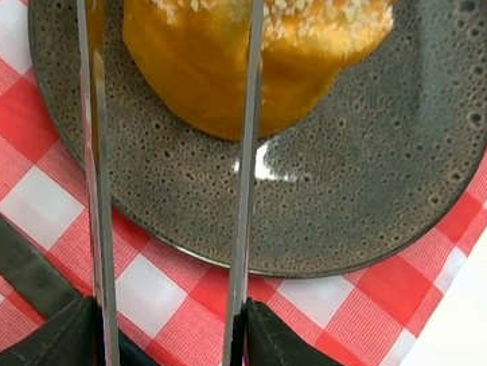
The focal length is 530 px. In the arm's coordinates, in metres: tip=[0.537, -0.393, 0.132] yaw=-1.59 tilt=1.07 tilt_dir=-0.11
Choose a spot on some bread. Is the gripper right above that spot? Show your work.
Bread: at (168, 51)
Spot straight below the gripper: (143, 328)
Gap right in the picture ~ 0.004 m
Gap up in the picture ~ 0.105 m
Picture right, in the arm's axes = (cos(yaw), sin(yaw)) = (cos(-1.59), sin(-1.59)) = (-0.019, -1.000)
Picture up, in the arm's axes = (-sin(yaw), cos(yaw)) = (1.000, -0.019)
Move = gap right * picture right + gap up * picture up = 0.004 * (-0.019, -1.000) + 0.105 * (1.000, -0.019) = (0.105, -0.006) m
New position = tip + move = (0.537, -0.393) + (0.105, -0.006) = (0.642, -0.399) m
Distance to move = sqrt(0.105**2 + (-0.006)**2) = 0.105 m
Lined up (within 0.02 m)? 0.105 >= 0.02, so no
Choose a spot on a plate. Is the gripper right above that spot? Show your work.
Plate: at (390, 152)
Spot straight below the gripper: (143, 328)
Gap right in the picture ~ 0.127 m
Gap up in the picture ~ 0.090 m
Picture right, in the arm's axes = (cos(yaw), sin(yaw)) = (cos(-1.59), sin(-1.59)) = (-0.019, -1.000)
Picture up, in the arm's axes = (-sin(yaw), cos(yaw)) = (1.000, -0.019)
Move = gap right * picture right + gap up * picture up = 0.127 * (-0.019, -1.000) + 0.090 * (1.000, -0.019) = (0.088, -0.129) m
New position = tip + move = (0.537, -0.393) + (0.088, -0.129) = (0.625, -0.522) m
Distance to move = sqrt(0.088**2 + (-0.129)**2) = 0.156 m
Lined up (within 0.02 m)? 0.156 >= 0.02, so no
